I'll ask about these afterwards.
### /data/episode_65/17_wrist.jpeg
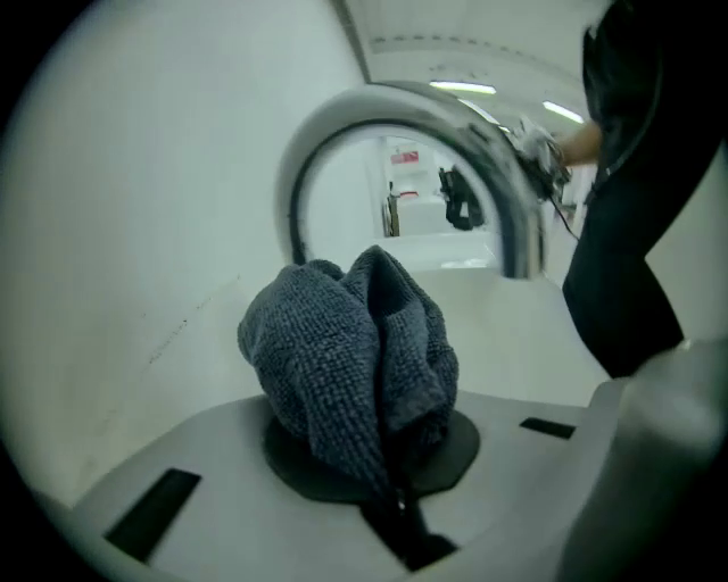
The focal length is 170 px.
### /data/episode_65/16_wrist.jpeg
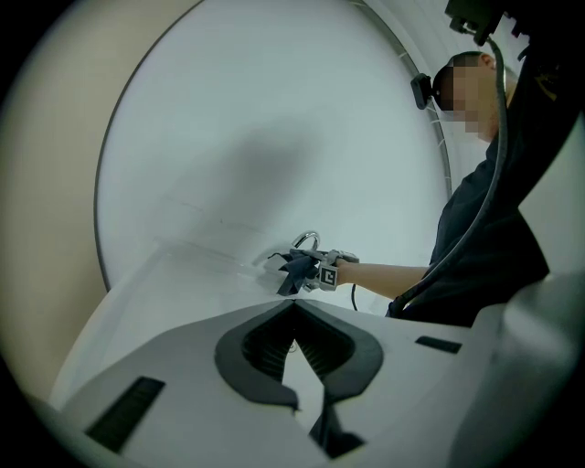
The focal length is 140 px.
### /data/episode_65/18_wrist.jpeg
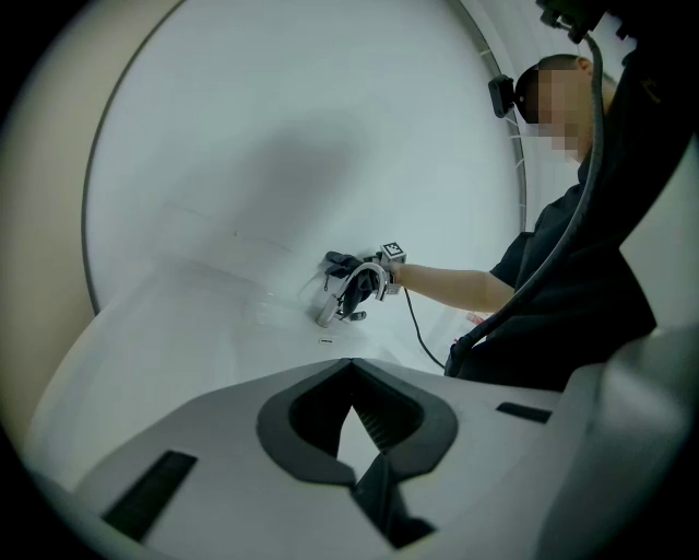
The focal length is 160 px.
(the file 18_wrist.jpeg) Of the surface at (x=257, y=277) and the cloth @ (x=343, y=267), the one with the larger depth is the cloth @ (x=343, y=267).
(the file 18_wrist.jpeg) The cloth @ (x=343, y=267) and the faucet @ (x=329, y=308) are one hundred forty-two millimetres apart.
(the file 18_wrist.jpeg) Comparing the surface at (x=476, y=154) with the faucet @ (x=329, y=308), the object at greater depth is the surface at (x=476, y=154).
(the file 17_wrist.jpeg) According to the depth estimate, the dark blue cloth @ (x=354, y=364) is fifty-nine millimetres from the camera.
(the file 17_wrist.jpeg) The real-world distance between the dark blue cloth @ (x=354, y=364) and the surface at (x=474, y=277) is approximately five hundred nine millimetres.
